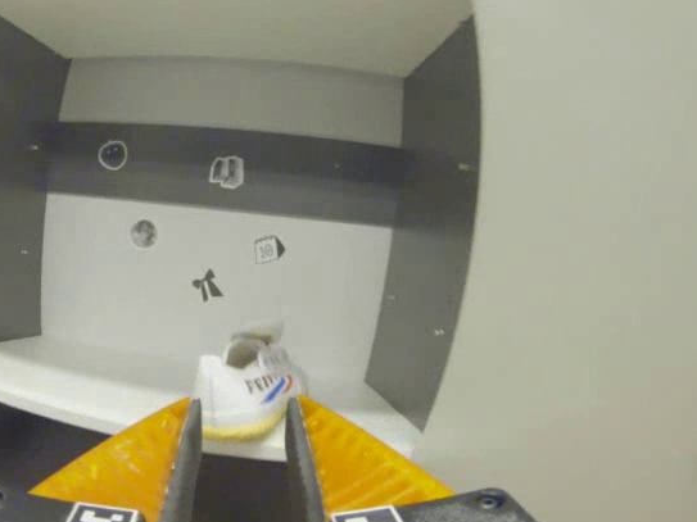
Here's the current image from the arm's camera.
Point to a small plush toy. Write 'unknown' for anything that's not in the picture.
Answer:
unknown
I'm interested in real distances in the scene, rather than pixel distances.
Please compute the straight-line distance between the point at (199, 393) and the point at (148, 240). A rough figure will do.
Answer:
31 cm
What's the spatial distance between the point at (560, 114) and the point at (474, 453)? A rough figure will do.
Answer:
24 cm
